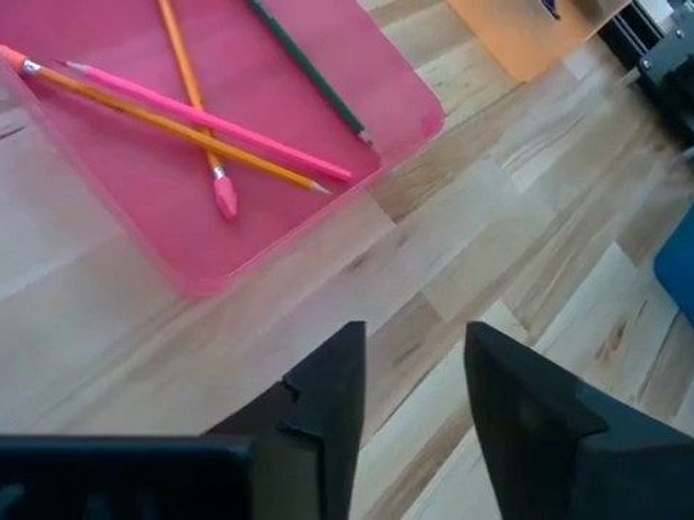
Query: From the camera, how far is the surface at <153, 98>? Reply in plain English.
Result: The surface at <153, 98> appears at a camera distance of 284 mm.
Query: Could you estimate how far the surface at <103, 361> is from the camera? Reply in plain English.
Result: From where the picture was taken, the surface at <103, 361> is about 242 mm away.
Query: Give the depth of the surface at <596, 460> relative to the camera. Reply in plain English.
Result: Seen from the camera, the surface at <596, 460> lies at a depth of 54 mm.
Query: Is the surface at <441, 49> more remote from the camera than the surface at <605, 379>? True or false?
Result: True.
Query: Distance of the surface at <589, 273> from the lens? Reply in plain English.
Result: Measured from the camera, the surface at <589, 273> is 379 mm away.
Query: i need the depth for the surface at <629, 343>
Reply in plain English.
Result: The z-distance from the camera to the surface at <629, 343> is 369 mm.
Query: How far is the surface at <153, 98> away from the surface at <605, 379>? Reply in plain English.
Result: The estimated distance from the surface at <605, 379> to the surface at <153, 98> is 372 mm.
